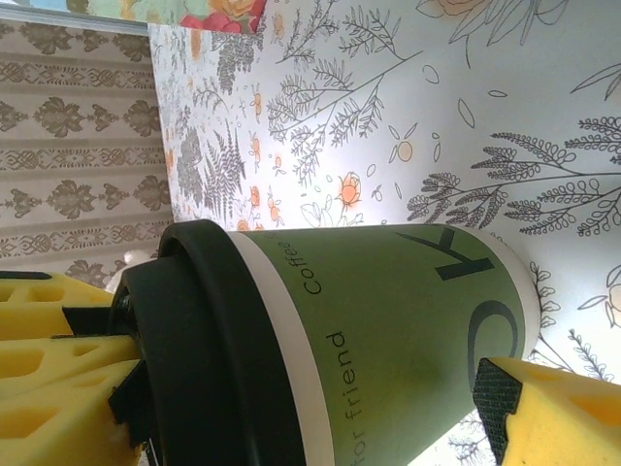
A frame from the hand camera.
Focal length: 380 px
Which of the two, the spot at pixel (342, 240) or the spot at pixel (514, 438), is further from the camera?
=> spot at pixel (342, 240)
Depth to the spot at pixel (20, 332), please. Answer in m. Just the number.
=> 0.110
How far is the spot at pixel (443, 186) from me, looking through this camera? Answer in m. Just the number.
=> 0.157
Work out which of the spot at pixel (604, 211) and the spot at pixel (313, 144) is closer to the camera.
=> spot at pixel (604, 211)
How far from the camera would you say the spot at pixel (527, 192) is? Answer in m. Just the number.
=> 0.127
